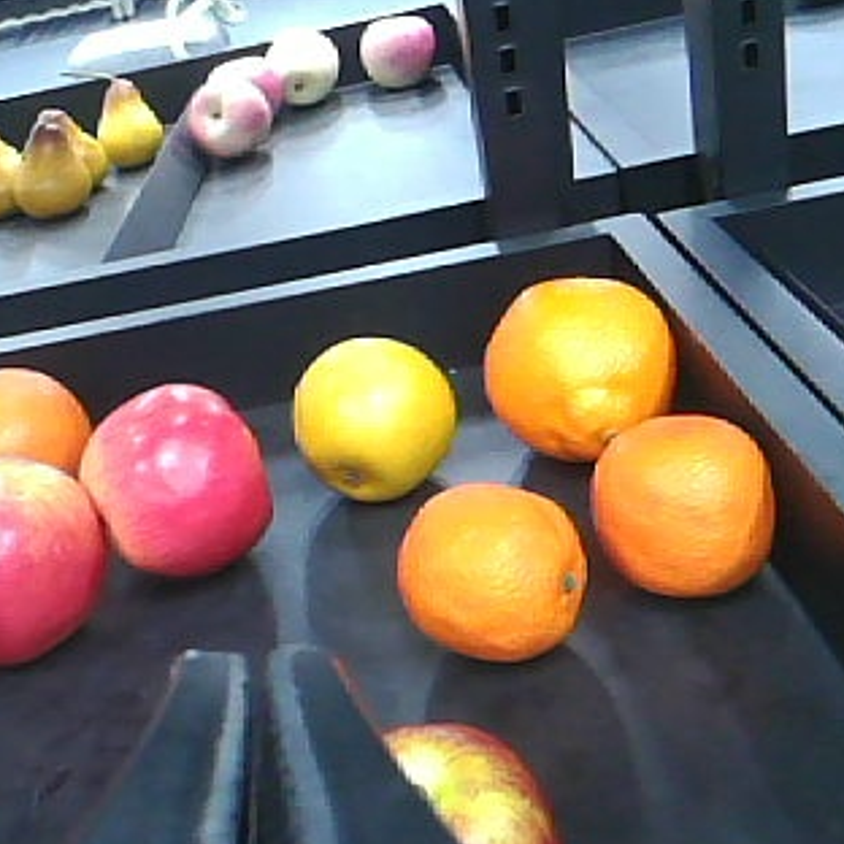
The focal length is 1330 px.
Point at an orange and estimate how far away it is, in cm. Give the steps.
Location: (488, 561)
Edges: (399, 573), (585, 573)
Apparent span = 585 - 399 = 186 px
True span ~ 7.4 cm
Distance = focal length * true span / apparent span = 1330 * 7.4 / 186 = 52.9 cm
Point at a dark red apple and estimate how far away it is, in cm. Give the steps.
Location: (1, 547)
Edges: (2, 458), (2, 664)
Apparent span = 664 - 458 = 206 px
True span ~ 9.5 cm
Distance = focal length * true span / apparent span = 1330 * 9.5 / 206 = 61.3 cm
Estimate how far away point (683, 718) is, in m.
0.503
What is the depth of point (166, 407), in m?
0.636
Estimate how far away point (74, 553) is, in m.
0.608
